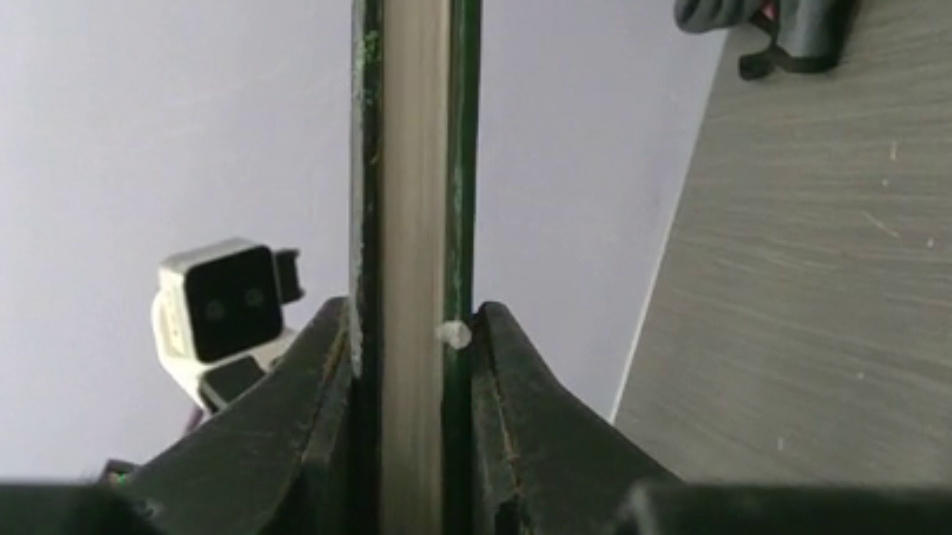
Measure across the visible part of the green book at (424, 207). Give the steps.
Real size ≈ 1.4 cm
Edges: (353, 207), (475, 208)
Size in the image = √((475 − 353)² + (208 − 207)²) = 122 px
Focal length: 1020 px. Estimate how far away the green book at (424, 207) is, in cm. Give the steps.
Distance = focal length × real size / size in the image = 1020 × 1.4 / 122 = 11.7 cm
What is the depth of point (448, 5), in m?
0.11
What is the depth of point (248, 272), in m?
0.41
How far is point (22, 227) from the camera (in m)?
0.74
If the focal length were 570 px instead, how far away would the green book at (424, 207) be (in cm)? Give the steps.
Distance = focal length × real size / size in the image = 570 × 1.4 / 122 = 6.5 cm
